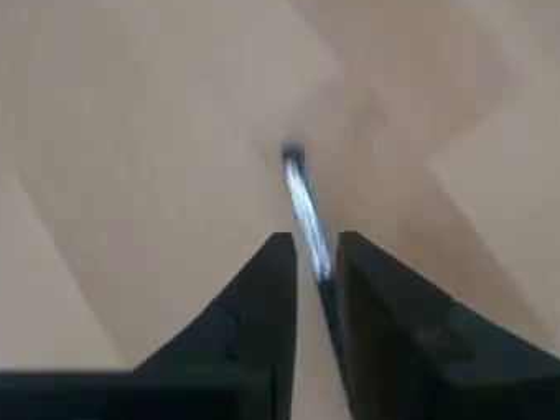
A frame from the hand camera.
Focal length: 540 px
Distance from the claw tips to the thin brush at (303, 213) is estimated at 95 mm.
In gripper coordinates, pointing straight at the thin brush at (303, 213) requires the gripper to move down.
